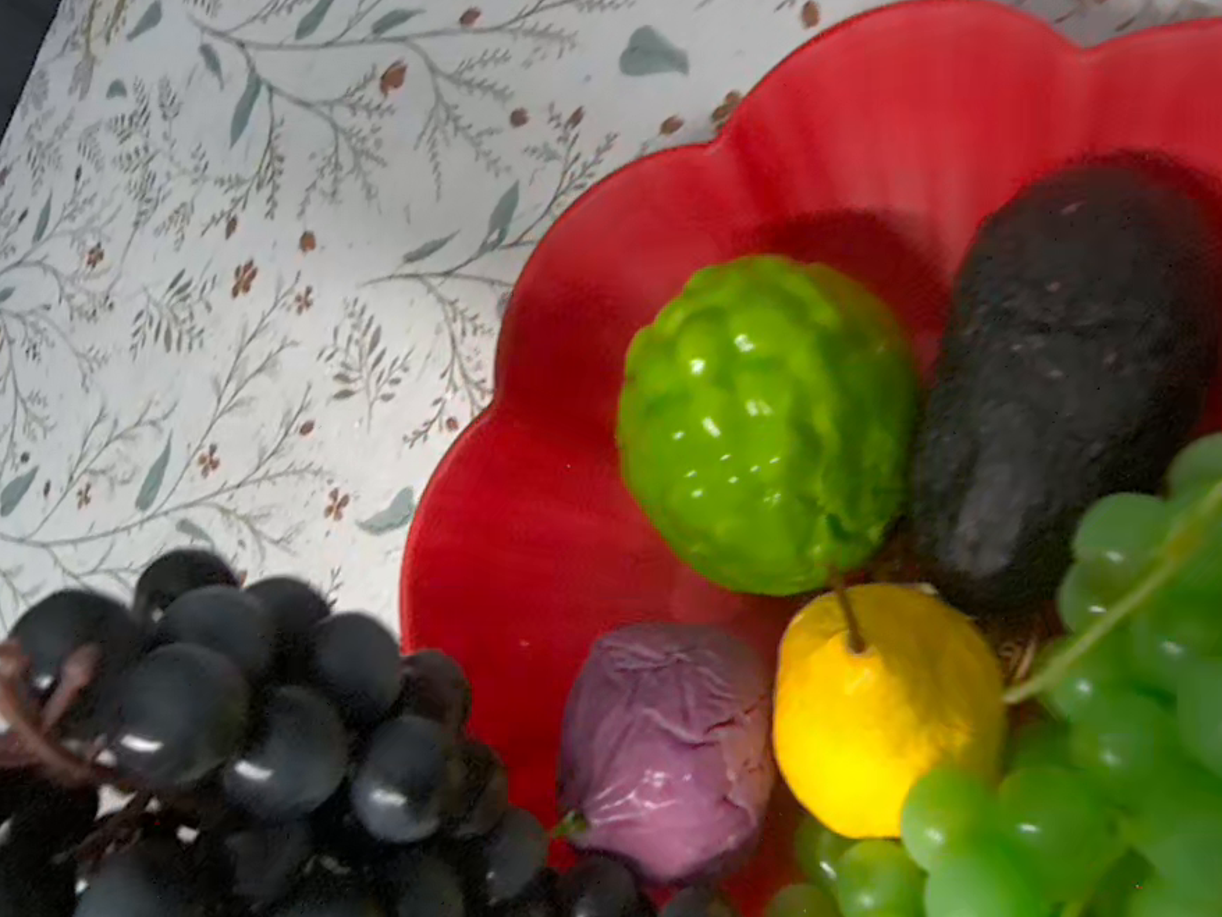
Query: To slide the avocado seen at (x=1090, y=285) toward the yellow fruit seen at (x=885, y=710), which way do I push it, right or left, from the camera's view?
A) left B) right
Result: A)
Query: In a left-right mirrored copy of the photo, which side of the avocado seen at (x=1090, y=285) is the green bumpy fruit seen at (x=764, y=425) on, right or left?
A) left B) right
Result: B)
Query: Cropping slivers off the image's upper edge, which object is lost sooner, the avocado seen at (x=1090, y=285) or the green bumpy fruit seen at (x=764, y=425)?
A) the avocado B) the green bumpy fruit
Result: A)
